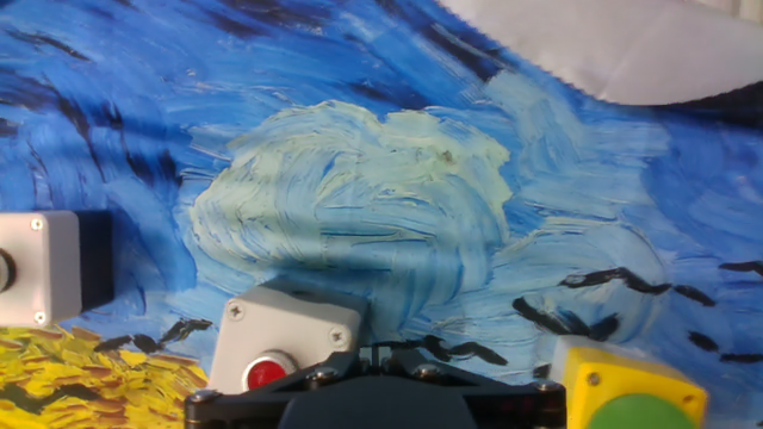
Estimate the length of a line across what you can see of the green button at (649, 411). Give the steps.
Actual span ≈ 4.3 cm
Opposite edges: (596, 411), (682, 411)
Apparent span = 682 - 596 = 86 px
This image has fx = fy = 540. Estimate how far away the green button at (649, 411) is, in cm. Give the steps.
Distance = focal length * actual span / apparent span = 540 * 4.3 / 86 = 27.0 cm
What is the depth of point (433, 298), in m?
0.373
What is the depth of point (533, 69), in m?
0.362
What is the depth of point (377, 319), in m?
0.378
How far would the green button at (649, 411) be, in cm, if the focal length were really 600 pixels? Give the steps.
Distance = focal length * actual span / apparent span = 600 * 4.3 / 86 = 30.0 cm
